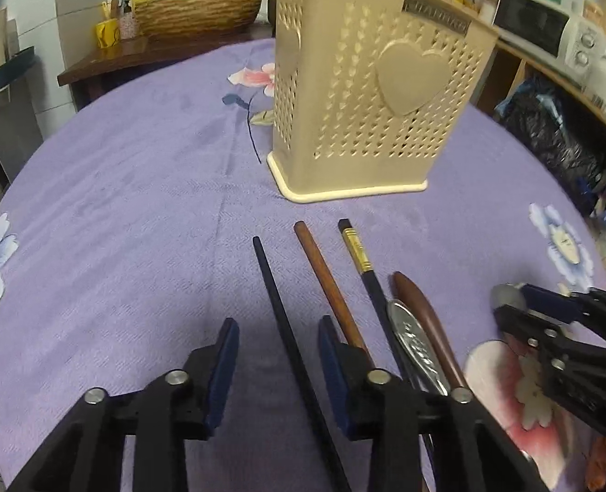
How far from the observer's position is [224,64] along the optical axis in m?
0.367

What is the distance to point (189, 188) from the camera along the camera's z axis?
0.605ft

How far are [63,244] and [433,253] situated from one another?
25.5cm

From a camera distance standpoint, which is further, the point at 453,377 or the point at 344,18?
the point at 453,377

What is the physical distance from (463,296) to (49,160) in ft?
1.254

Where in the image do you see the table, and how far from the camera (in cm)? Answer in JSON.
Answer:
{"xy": [117, 220], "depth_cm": 15.8}

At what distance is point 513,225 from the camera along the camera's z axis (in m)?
0.228

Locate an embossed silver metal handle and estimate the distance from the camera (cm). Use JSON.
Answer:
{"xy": [416, 349], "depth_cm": 13.2}

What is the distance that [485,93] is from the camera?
84.2cm

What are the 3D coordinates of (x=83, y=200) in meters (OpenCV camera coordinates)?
(-0.164, -0.036, 0.164)

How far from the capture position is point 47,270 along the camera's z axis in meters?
0.124

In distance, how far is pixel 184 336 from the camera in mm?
123

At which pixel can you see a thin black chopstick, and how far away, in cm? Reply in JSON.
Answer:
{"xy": [278, 303], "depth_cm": 14.2}

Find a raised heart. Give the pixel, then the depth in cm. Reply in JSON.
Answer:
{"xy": [412, 77], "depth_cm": 13.3}

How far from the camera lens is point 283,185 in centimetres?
19.4

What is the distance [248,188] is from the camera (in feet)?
0.631

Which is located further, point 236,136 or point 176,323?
point 236,136

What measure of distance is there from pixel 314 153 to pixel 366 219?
0.058 m

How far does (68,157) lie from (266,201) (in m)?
0.210

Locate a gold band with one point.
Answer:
(359, 252)

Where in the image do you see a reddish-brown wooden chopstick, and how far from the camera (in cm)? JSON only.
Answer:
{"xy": [324, 280], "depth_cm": 15.3}

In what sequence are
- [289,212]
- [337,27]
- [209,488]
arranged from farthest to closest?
1. [289,212]
2. [337,27]
3. [209,488]

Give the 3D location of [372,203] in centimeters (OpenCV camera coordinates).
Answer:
(5.2, -3.2, 20.4)
